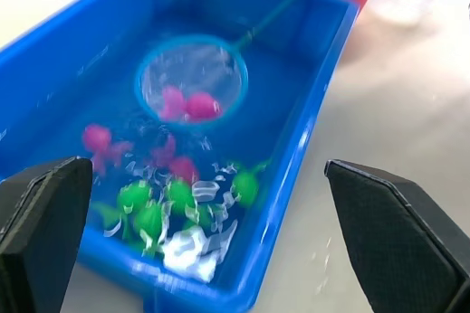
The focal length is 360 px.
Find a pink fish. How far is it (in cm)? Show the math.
Location: (181, 165)
Endpoints: (174, 159), (196, 181)
Size in pixels = √((196 - 174)² + (181 - 159)²) = 31 px
True size ≈ 2.1 cm
Depth = focal length × true size / size in pixels = 360 × 2.1 / 31 = 24.4 cm
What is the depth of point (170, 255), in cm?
20.3
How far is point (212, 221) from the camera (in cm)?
21.8
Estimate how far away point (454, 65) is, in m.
0.420
